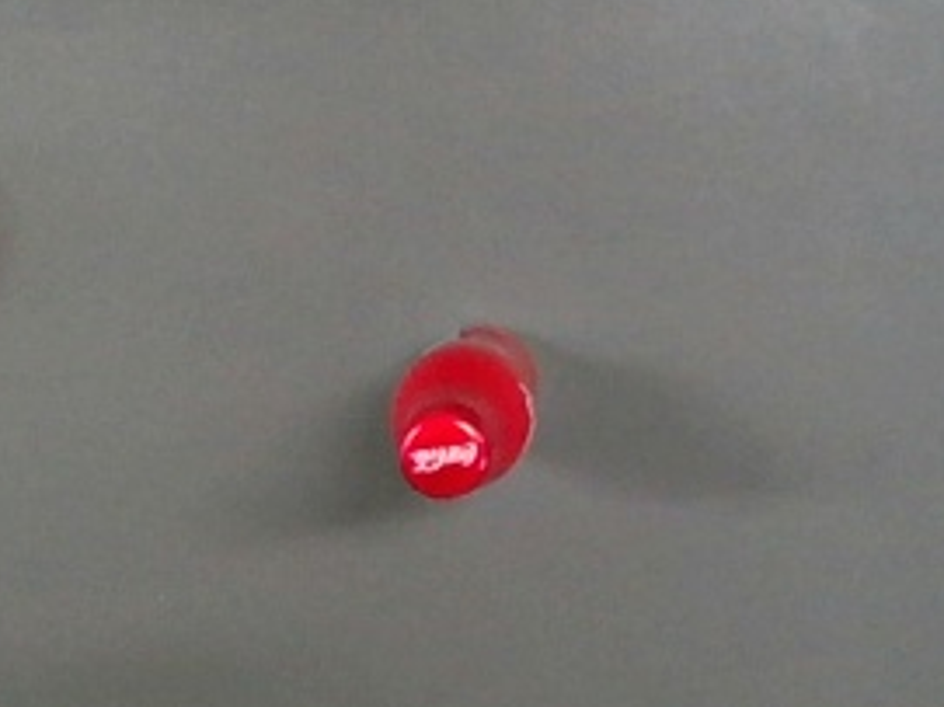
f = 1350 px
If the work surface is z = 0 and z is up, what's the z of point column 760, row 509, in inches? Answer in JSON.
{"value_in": 0.0}

